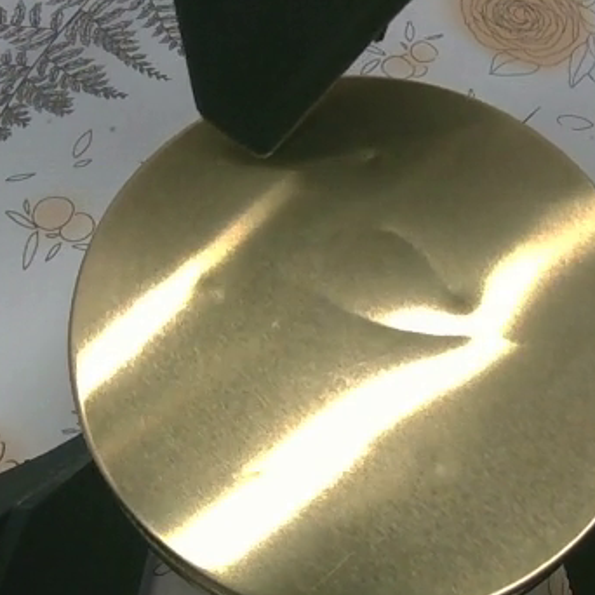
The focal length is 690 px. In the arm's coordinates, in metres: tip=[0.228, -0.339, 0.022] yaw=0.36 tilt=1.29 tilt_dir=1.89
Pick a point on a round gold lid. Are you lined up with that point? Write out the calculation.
Round gold lid: at (364, 348)
Where the gripper would land if it went straight down: (350, 421)
Offset right in the image ~ -0.005 m, ignoring height (the point only appears right of the landing spot because of the viewpoint)
Offset up in the image ~ -0.009 m, ignoring height (the point only appears above the landing spot because of the viewpoint)
Image right, in the arm's axes = (cos(yaw), sin(yaw)) = (cos(0.36), sin(0.36)) = (0.936, 0.352)
Image up, in the arm's axes = (-sin(yaw), cos(yaw)) = (-0.352, 0.936)
Move = offset right * image right + offset up * image up = -0.005 * (0.936, 0.352) + (-0.009) * (-0.352, 0.936) = (-0.002, -0.010) m
New position = tip + move = (0.228, -0.339) + (-0.002, -0.010) = (0.226, -0.349) m
Length of the move = sqrt((-0.002)**2 + (-0.010)**2) = 0.010 m
Lined up (within 0.02 m)? 0.010 < 0.02, so yes
